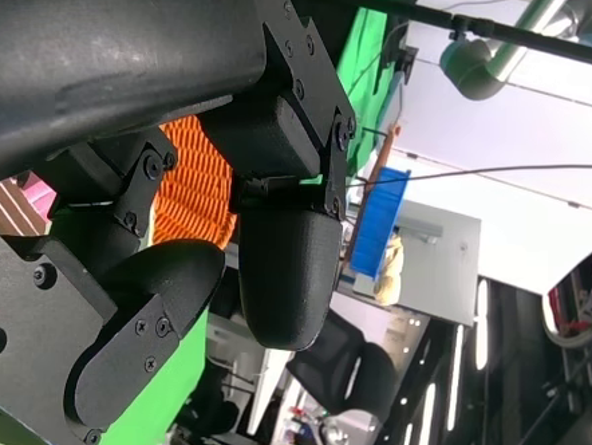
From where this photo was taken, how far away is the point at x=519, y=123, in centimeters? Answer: Approx. 209.8 cm.
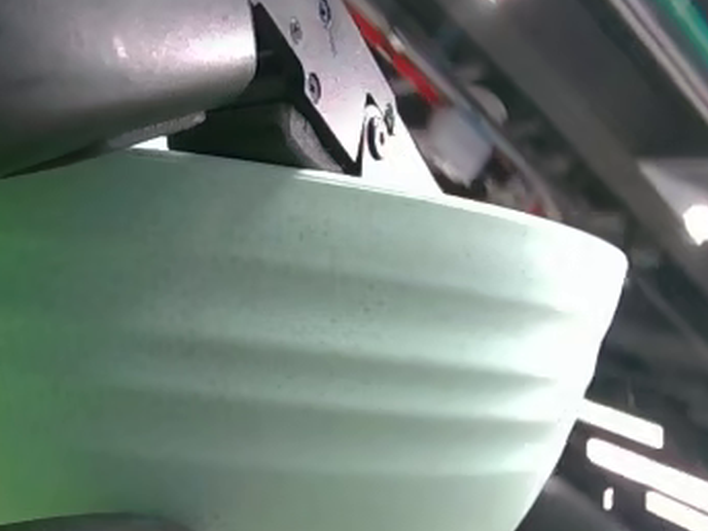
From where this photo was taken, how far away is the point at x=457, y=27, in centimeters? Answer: Approx. 445.4 cm.
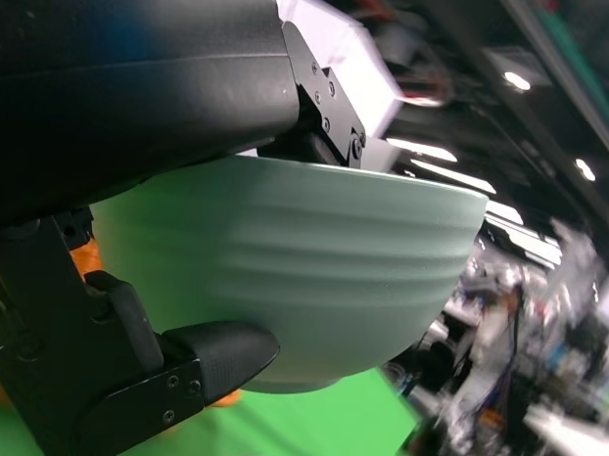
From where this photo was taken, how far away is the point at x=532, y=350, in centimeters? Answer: Approx. 264.5 cm.
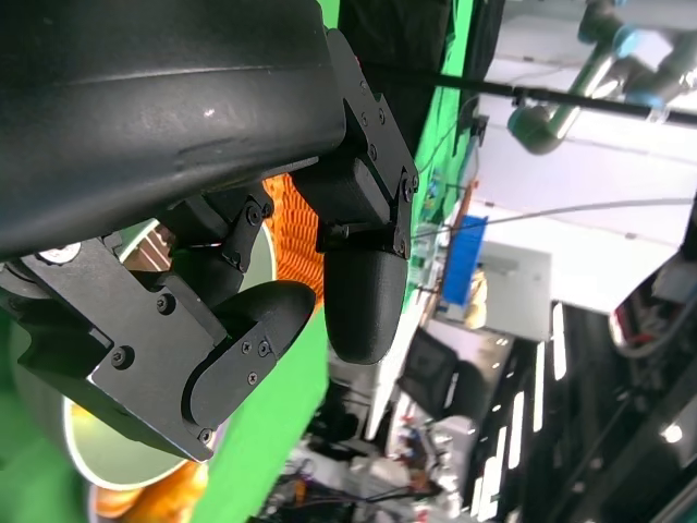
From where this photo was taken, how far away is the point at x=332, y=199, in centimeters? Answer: Approx. 11.7 cm.
